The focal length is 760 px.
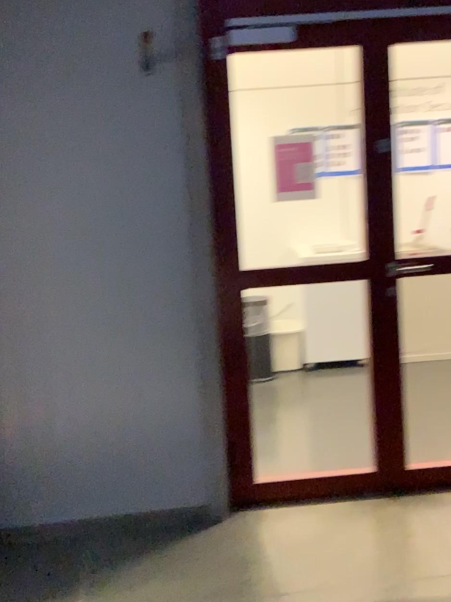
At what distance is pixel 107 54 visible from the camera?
312 cm

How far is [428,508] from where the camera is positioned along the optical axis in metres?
3.48

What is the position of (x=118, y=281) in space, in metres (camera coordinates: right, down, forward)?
(-0.46, -0.08, 3.28)

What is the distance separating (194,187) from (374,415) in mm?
1377

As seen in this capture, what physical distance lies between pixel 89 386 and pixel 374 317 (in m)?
1.32

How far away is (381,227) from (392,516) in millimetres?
1272

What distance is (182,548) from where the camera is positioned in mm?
3261

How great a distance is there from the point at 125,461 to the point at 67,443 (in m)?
0.27

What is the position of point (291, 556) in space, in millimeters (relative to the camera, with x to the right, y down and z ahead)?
(264, 1020, 3146)

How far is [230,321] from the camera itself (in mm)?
3413

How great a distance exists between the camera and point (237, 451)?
3.53 m

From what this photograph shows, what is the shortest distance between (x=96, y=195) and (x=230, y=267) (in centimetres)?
67

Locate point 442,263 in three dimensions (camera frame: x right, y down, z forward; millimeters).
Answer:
(993, -172, 3505)

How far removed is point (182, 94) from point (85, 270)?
86cm

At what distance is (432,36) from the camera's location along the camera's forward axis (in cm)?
329

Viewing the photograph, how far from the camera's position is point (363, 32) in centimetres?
327

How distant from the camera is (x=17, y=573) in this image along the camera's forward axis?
313 centimetres

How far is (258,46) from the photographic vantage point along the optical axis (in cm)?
323
